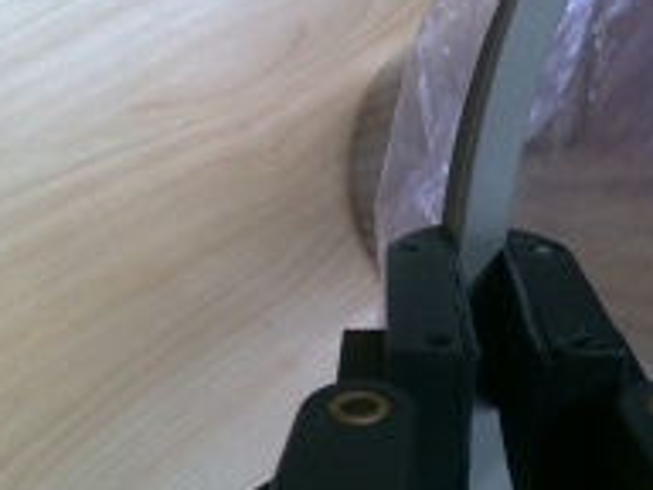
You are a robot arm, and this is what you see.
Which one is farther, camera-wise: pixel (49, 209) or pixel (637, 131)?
pixel (49, 209)
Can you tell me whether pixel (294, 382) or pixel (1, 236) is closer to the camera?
pixel (1, 236)
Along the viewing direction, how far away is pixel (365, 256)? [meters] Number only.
0.404
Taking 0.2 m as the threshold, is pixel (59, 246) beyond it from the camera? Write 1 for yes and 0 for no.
1
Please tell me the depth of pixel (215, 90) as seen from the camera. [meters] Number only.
0.370
